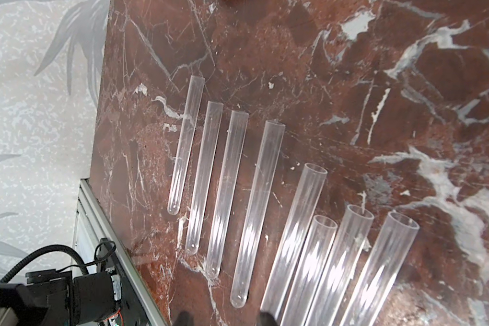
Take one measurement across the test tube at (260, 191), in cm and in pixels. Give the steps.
Actual size: about 15.6 cm
Opposite edges: (234, 306), (276, 121)
Apparent size = sqrt((276 - 234)^2 + (306 - 121)^2) = 190 px
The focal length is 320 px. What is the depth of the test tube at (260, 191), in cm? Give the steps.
Distance = focal length * actual size / apparent size = 320 * 15.6 / 190 = 26.3 cm
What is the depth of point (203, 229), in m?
0.330
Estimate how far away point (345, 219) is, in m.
0.202
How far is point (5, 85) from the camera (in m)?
0.617
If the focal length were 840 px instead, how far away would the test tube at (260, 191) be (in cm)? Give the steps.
Distance = focal length * actual size / apparent size = 840 * 15.6 / 190 = 69.0 cm
